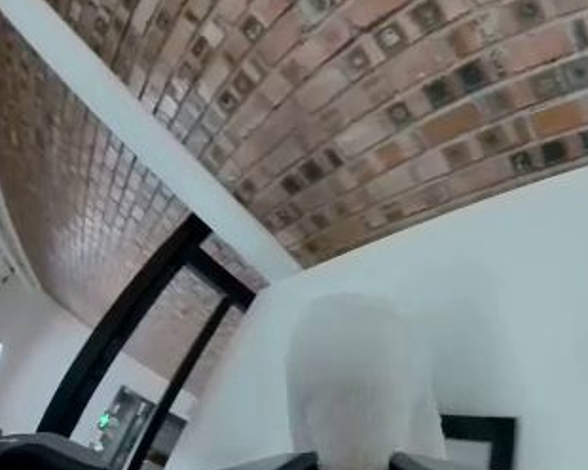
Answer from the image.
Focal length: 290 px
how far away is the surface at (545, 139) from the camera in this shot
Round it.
About 39 centimeters.
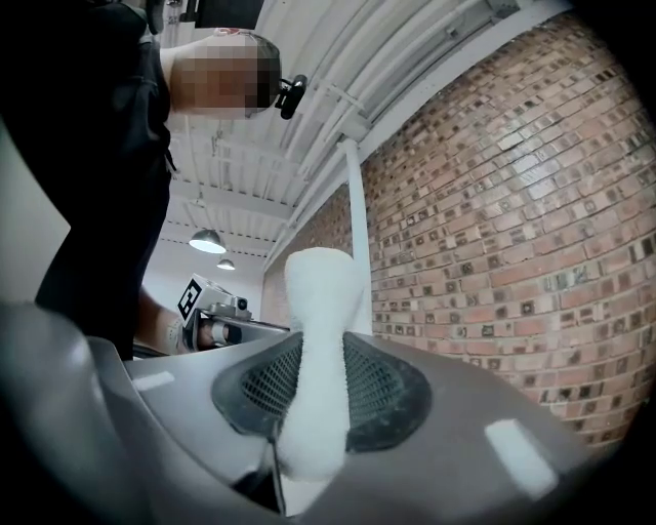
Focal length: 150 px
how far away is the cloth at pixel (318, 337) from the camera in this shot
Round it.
About 10 centimeters.
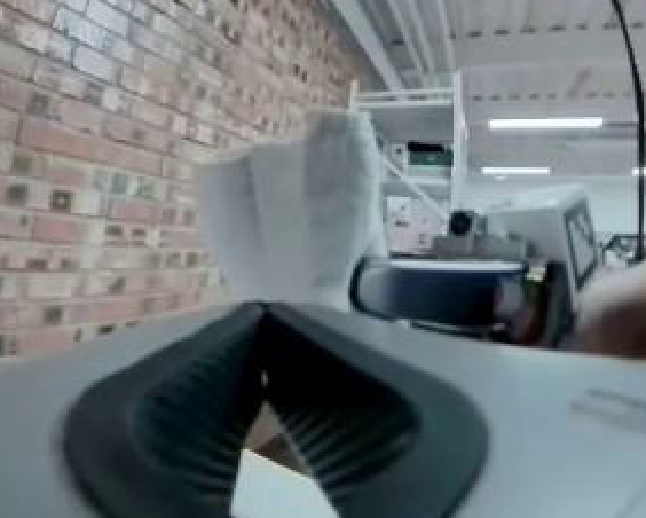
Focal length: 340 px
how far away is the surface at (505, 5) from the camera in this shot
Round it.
About 193 centimeters.
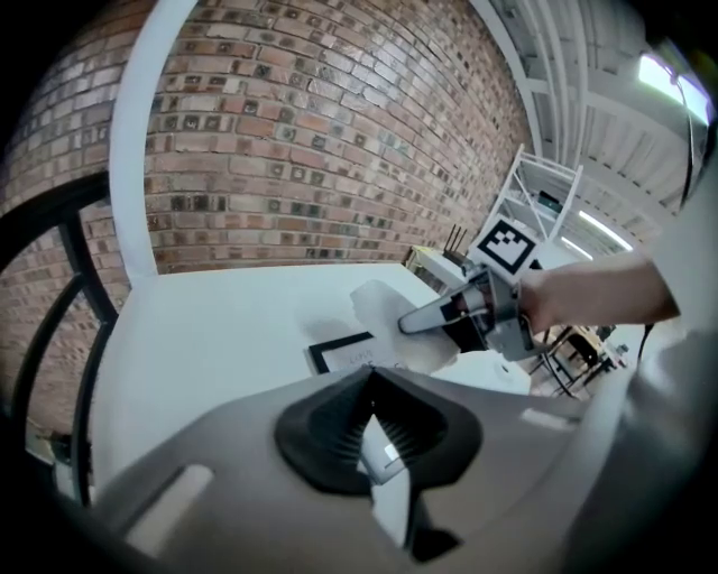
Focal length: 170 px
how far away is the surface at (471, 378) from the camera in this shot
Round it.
About 29 centimeters.
